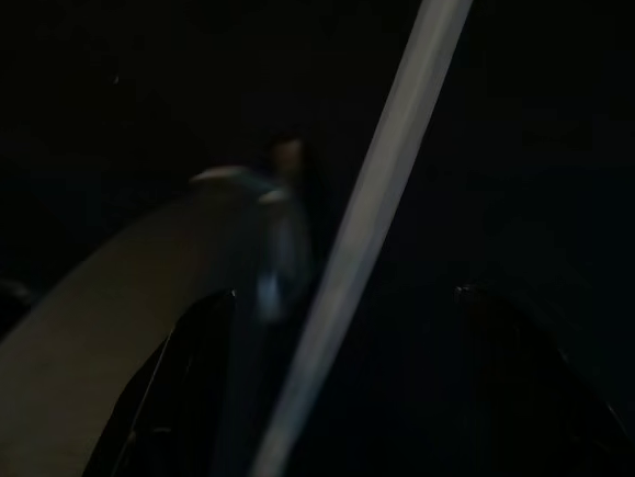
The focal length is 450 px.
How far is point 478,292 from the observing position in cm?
10.2

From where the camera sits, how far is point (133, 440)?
0.062m

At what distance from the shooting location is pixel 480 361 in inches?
3.47

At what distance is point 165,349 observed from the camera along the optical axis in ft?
0.254

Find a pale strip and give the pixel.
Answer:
(372,220)
